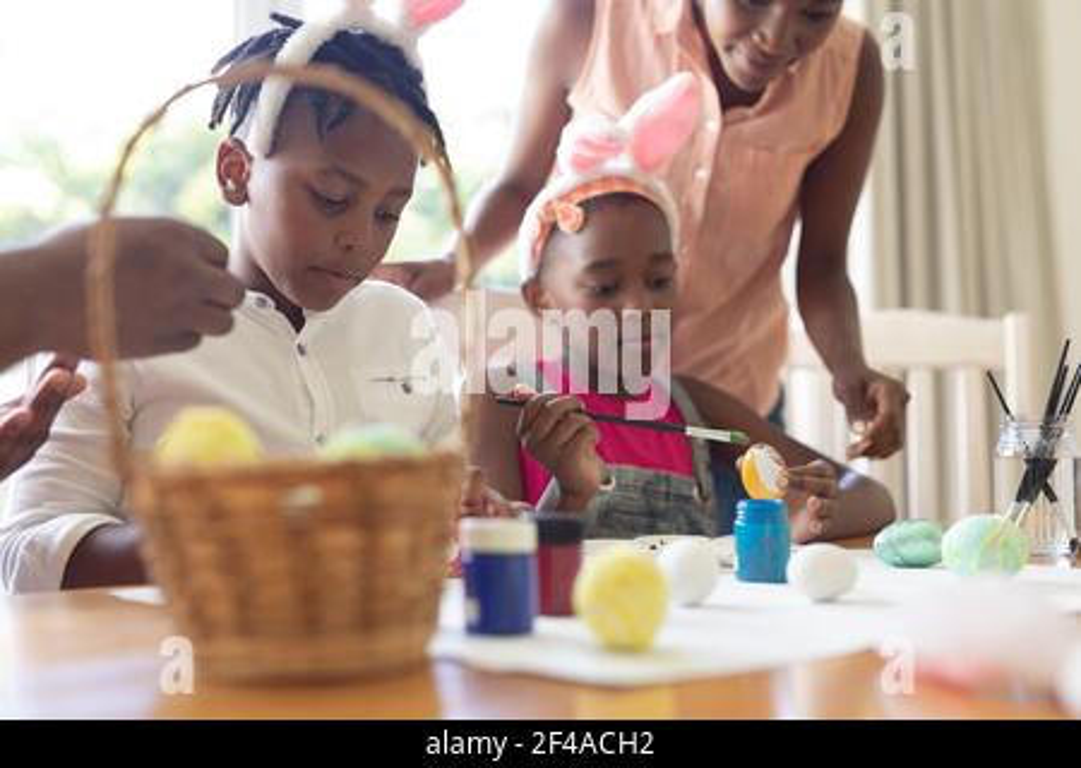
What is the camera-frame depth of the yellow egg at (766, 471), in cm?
109.9
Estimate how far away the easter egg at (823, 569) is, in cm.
77.0
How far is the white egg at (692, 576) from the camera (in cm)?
73.1
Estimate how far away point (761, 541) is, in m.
0.872
